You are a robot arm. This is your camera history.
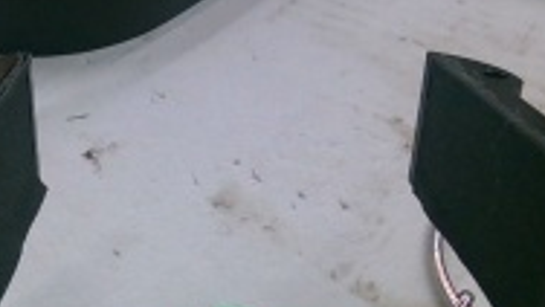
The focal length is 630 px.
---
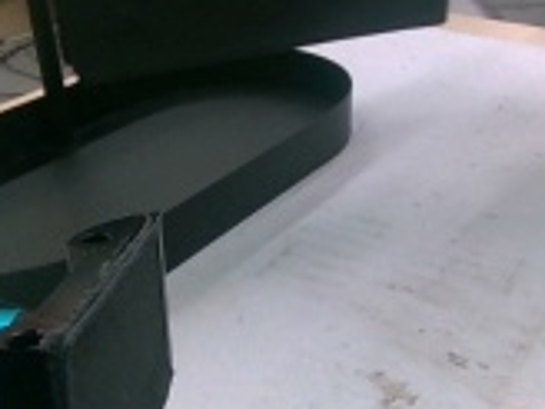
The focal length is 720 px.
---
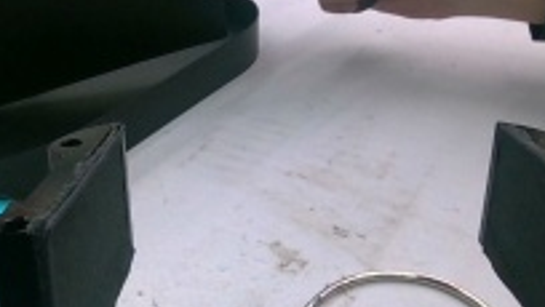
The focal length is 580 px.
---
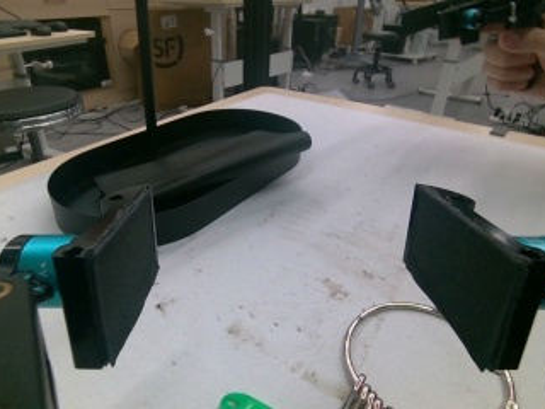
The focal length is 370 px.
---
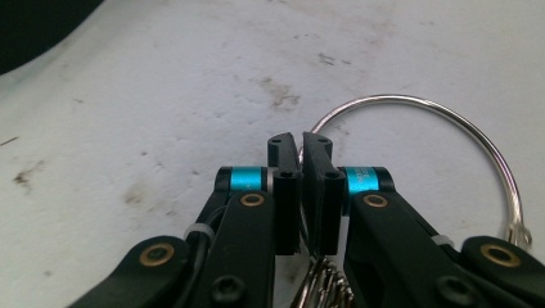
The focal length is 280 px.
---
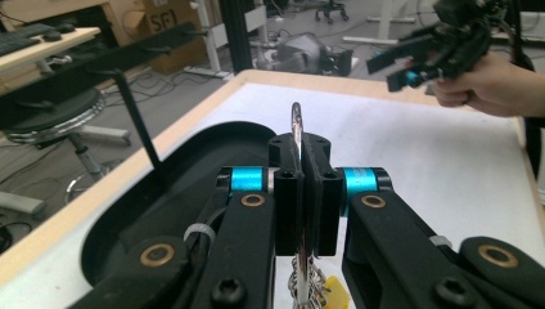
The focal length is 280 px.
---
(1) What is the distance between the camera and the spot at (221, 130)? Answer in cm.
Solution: 46.5 cm
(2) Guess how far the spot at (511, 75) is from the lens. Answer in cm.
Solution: 31.8 cm
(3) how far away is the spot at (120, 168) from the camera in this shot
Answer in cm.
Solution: 48.0 cm
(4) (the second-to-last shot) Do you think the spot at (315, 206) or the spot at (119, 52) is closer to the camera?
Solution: the spot at (315, 206)
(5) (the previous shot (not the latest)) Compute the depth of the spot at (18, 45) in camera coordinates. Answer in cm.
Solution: 13.7 cm
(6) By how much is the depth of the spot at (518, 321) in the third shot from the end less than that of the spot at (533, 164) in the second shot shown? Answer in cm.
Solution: 33.1 cm
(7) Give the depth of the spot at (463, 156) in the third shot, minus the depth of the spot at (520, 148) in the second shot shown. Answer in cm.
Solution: -9.2 cm
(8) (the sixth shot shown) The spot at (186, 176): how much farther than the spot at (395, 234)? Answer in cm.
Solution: 35.5 cm
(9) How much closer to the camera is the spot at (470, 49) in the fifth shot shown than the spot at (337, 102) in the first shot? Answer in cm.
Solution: 11.5 cm
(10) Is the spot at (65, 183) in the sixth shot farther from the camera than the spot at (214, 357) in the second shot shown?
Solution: yes
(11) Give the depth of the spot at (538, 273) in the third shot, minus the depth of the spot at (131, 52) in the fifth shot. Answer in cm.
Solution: -5.2 cm
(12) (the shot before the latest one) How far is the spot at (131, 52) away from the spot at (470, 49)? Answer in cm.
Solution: 17.2 cm
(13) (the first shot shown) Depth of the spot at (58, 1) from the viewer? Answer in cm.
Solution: 24.1 cm
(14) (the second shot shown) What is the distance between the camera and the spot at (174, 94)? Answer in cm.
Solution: 50.7 cm
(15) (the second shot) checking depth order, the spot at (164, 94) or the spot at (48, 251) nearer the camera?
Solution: the spot at (48, 251)
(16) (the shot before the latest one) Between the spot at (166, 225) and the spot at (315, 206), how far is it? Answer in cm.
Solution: 6.2 cm
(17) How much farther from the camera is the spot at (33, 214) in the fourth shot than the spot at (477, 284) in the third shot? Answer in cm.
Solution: 6.7 cm
